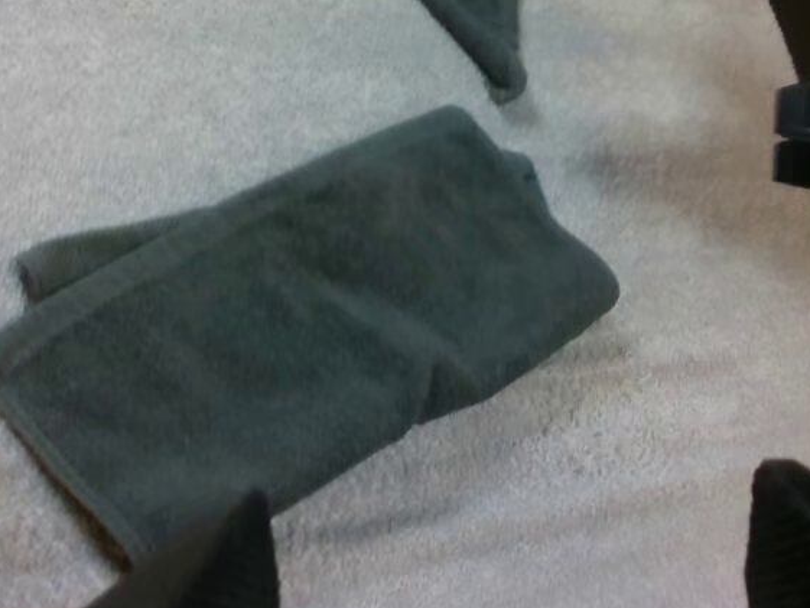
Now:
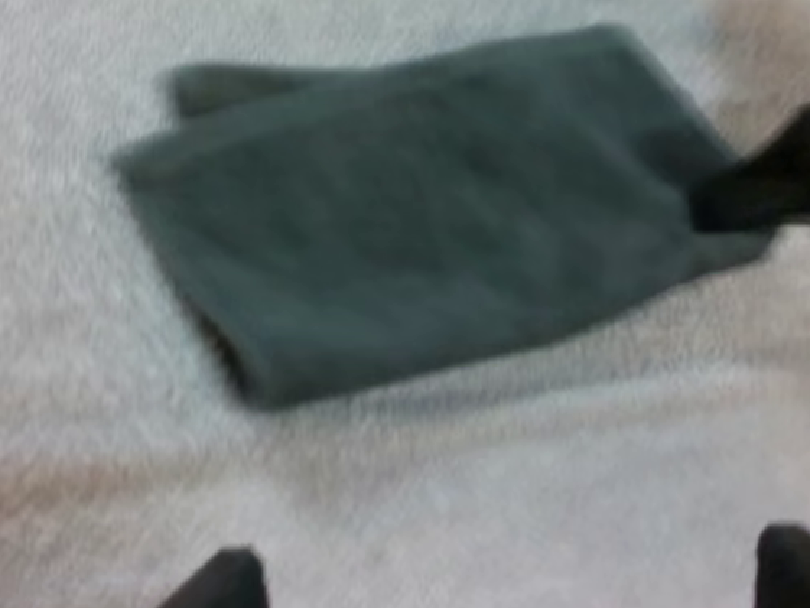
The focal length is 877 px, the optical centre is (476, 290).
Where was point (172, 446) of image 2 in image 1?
out of view
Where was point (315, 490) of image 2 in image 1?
out of view
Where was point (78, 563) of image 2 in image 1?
out of view
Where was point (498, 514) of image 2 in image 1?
out of view
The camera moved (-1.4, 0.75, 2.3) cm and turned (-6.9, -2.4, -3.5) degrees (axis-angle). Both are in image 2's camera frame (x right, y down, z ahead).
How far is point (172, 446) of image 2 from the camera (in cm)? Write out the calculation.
Same point in image 1: out of view, so can't triangulate
Estimated depth: about 31.3 cm
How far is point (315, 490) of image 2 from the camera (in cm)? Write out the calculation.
Same point in image 1: out of view, so can't triangulate
Estimated depth: about 33.3 cm
